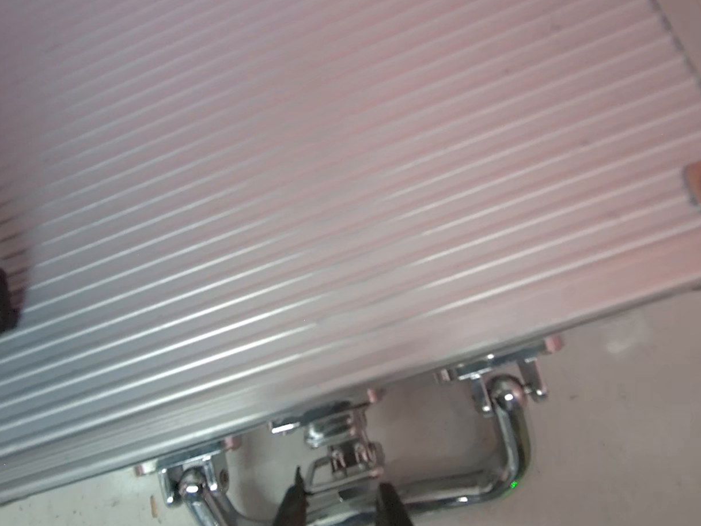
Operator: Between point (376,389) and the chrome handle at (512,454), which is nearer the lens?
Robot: point (376,389)
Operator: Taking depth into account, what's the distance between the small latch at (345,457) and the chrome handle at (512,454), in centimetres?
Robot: 5.7 cm
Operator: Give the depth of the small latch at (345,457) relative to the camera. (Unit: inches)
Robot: 4.1 in
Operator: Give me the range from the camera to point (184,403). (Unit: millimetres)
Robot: 85 mm
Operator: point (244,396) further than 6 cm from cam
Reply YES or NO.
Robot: YES
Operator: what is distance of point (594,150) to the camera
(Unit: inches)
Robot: 3.4 in
